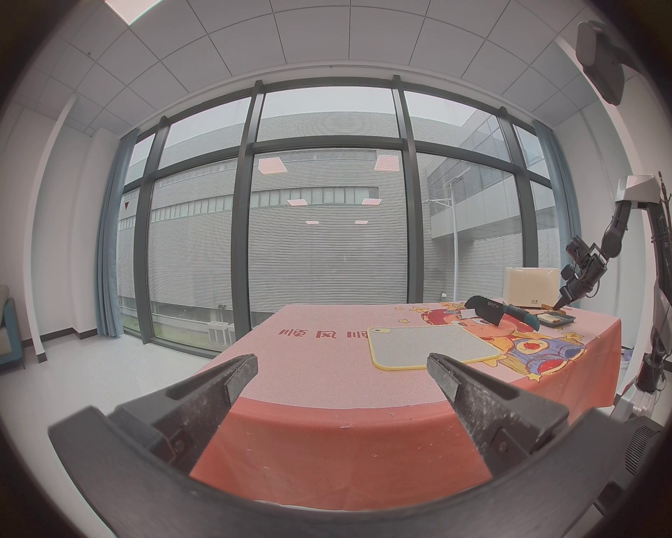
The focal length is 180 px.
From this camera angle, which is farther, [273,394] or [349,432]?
[273,394]

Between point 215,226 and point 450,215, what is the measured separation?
2.189m

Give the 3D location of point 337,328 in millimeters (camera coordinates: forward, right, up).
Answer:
(486, 6, -166)

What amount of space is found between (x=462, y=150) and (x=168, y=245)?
3.217 m

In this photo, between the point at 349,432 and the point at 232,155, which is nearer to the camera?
the point at 349,432

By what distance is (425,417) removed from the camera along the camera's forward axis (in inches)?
6.54

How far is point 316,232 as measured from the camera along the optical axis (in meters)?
1.541

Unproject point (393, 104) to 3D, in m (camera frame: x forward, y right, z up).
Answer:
(1.463, 0.611, 1.710)

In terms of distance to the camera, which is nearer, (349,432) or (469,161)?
(349,432)

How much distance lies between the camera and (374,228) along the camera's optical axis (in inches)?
59.94

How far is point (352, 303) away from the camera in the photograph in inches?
60.62

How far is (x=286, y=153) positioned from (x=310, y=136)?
10.96 inches

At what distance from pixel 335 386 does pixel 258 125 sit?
86.12 inches

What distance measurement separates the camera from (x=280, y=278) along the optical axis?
1.559 metres

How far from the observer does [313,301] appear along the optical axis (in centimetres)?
155.5

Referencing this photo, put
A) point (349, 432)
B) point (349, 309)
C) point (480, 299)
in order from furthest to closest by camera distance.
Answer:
1. point (349, 309)
2. point (480, 299)
3. point (349, 432)

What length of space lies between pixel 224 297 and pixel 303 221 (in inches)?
40.08

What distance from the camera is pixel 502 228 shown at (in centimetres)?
145.1

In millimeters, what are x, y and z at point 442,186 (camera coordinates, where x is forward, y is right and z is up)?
(1454, 990, 753)

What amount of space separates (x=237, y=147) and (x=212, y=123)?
63.8cm

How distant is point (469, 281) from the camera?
147.5 cm

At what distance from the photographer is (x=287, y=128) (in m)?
1.501

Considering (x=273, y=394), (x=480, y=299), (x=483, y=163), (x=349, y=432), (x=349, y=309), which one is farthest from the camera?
(x=483, y=163)
